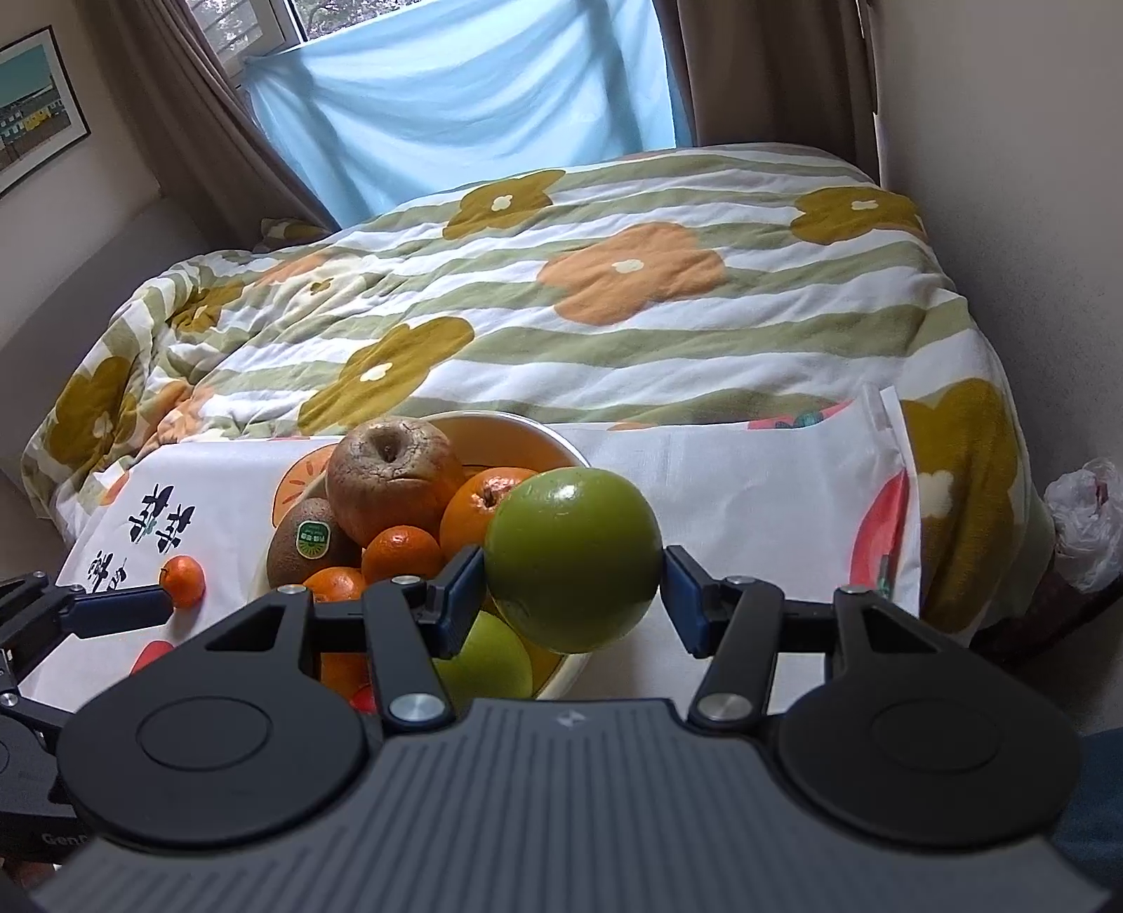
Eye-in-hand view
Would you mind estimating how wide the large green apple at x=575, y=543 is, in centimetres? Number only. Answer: 4.4
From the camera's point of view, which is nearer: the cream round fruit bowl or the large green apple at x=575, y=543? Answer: large green apple
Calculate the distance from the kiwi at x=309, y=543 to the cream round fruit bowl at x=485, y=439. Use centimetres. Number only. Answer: 11.1
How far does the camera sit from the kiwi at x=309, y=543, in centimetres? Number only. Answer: 24.2
